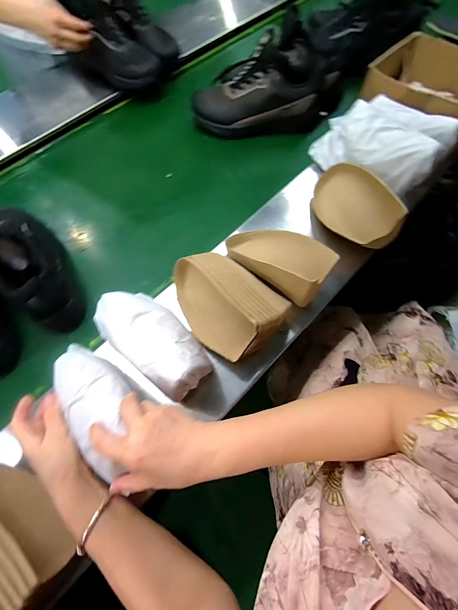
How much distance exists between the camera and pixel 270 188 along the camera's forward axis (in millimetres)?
827

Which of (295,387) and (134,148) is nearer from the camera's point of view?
(295,387)

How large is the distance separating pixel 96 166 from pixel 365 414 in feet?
2.97

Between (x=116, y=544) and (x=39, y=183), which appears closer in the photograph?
(x=116, y=544)

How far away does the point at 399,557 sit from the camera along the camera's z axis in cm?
19.3

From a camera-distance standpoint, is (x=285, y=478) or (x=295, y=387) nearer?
(x=285, y=478)

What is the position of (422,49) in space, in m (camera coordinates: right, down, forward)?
(0.475, -0.627, 0.647)

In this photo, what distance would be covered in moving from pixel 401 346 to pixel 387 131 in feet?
1.51

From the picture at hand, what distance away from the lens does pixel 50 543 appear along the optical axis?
0.35m

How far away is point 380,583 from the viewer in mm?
208

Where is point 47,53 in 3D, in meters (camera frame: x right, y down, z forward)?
(-0.511, -0.709, 0.741)

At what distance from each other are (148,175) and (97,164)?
0.527 ft

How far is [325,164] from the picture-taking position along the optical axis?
23.04 inches

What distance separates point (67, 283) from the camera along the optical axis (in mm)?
490

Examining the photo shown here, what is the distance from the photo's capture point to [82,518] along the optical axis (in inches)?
12.03

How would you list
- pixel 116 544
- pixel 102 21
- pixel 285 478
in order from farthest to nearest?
pixel 102 21, pixel 285 478, pixel 116 544

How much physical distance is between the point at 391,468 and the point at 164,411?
0.765 ft

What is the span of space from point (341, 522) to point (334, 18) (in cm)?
112.6

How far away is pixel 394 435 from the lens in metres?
0.26

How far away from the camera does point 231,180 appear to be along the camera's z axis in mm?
873

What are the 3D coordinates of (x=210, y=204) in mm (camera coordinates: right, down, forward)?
(-62, -347, 906)

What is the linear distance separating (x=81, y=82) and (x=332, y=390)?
3.592ft

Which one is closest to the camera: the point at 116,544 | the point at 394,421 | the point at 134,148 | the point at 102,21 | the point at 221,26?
the point at 394,421
